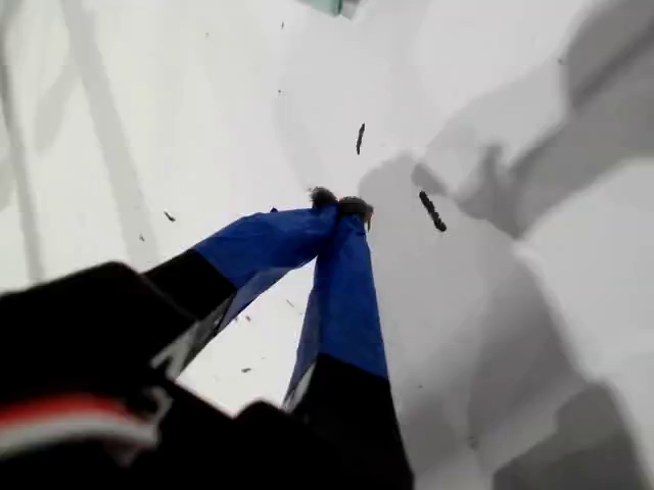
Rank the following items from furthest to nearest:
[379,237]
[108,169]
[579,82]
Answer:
[108,169] → [379,237] → [579,82]

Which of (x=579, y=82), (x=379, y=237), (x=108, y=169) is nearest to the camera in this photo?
(x=579, y=82)

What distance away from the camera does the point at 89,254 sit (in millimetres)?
341

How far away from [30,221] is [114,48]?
17.2 cm

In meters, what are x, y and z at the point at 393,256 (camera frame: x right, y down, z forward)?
(0.027, 0.004, 0.195)

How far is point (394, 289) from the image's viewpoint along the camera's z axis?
0.20 metres

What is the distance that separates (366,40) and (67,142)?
25.1 centimetres

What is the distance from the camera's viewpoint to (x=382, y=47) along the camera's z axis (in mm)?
186

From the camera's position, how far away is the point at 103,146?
32.1 centimetres

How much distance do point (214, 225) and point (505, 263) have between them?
0.15m

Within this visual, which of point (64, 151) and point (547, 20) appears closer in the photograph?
point (547, 20)

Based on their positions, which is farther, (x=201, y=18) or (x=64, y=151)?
(x=64, y=151)

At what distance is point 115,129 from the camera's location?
1.019 ft

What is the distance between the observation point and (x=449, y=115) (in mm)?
174

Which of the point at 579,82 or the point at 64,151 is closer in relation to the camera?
the point at 579,82

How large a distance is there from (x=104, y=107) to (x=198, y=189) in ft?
0.34

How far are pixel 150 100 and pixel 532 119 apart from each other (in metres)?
0.21

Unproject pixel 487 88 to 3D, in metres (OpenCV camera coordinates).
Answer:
(0.054, -0.051, 0.165)

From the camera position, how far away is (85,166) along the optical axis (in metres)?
0.34

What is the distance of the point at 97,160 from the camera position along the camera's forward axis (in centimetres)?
32.7

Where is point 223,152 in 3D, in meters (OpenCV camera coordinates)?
(-0.050, -0.046, 0.250)

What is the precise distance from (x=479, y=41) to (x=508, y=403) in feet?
0.40

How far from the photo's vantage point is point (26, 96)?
0.39 m
